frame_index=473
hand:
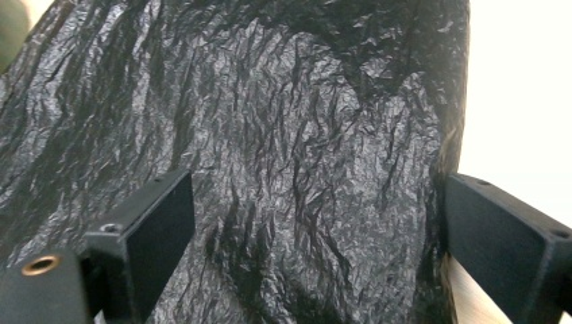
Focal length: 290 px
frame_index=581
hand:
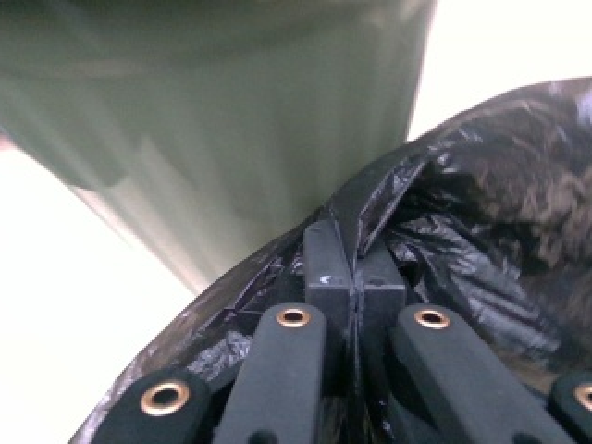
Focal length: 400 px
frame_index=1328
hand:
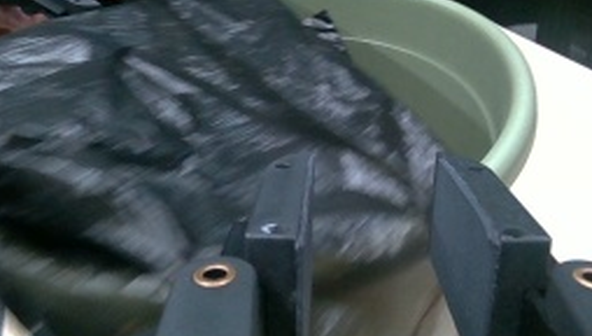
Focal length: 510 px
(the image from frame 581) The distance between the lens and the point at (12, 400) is 0.209 meters.
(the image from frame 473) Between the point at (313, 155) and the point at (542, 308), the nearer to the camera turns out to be the point at (542, 308).
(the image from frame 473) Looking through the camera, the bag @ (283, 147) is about 0.121 meters away.
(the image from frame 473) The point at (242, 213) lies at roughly 0.114 meters from the camera.
